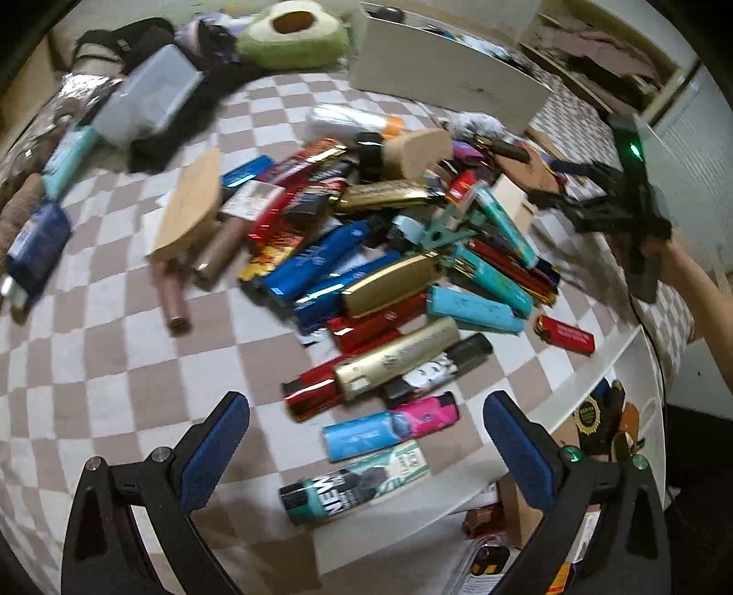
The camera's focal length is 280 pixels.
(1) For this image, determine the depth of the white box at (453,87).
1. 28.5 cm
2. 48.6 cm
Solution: 1. 28.5 cm
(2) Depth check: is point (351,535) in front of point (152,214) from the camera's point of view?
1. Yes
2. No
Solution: 1. Yes
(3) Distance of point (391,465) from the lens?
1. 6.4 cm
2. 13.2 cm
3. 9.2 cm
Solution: 2. 13.2 cm
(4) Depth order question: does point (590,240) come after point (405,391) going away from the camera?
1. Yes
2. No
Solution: 1. Yes
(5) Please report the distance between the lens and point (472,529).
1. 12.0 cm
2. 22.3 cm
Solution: 1. 12.0 cm
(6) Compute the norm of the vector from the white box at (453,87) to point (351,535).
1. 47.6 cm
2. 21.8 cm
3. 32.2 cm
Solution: 1. 47.6 cm
